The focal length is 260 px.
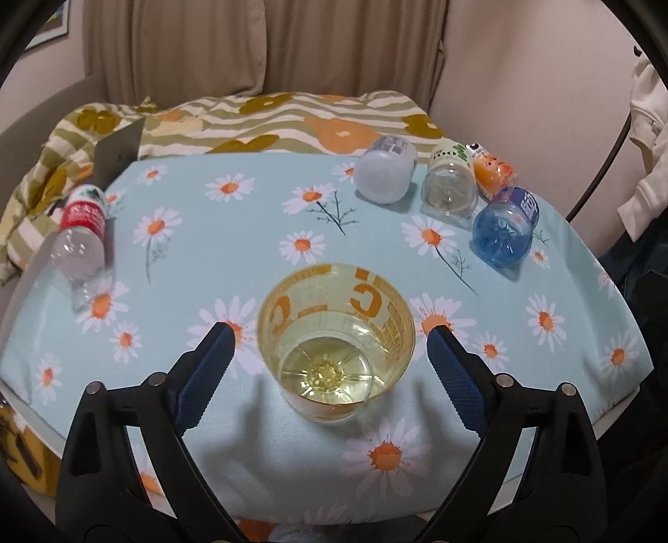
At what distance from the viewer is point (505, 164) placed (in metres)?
0.276

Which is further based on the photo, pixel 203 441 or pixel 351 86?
pixel 351 86

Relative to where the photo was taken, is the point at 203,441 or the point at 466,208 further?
the point at 466,208

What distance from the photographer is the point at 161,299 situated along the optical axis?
0.565 feet

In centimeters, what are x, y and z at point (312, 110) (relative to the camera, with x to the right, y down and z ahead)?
(-7.7, -56.8, 89.4)

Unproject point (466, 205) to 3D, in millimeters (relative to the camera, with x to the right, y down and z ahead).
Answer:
(145, -55, 248)

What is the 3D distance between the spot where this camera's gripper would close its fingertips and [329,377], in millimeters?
46

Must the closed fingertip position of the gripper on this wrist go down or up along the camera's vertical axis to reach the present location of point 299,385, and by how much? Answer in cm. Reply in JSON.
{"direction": "down", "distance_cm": 4.5}

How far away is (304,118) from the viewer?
81.5 cm

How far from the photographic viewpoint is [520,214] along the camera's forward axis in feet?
0.628

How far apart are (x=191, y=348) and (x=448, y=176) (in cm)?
28.1

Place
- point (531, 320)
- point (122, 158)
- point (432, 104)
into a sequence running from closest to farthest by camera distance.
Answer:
point (531, 320) → point (122, 158) → point (432, 104)

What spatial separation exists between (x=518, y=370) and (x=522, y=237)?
0.392 feet

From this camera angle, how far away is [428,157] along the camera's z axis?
0.738 meters

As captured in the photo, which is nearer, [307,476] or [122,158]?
[307,476]

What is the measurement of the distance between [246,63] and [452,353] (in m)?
1.492

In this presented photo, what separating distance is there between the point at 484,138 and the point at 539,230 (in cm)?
80.8

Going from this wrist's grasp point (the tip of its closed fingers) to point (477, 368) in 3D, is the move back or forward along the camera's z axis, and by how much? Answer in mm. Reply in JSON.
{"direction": "back", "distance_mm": 56}

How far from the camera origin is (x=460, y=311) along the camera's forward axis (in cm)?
19.1

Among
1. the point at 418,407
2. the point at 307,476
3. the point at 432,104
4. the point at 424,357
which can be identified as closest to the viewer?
the point at 307,476

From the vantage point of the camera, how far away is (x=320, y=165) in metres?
0.319

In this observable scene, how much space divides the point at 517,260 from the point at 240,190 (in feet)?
0.996

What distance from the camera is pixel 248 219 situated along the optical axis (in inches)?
9.45

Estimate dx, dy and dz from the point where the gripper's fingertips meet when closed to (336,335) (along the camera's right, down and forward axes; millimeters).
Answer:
(3, 17, 33)

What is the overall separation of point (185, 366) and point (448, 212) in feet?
0.907

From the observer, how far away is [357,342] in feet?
0.534

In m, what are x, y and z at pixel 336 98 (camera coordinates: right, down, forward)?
(0.022, -0.811, 1.149)
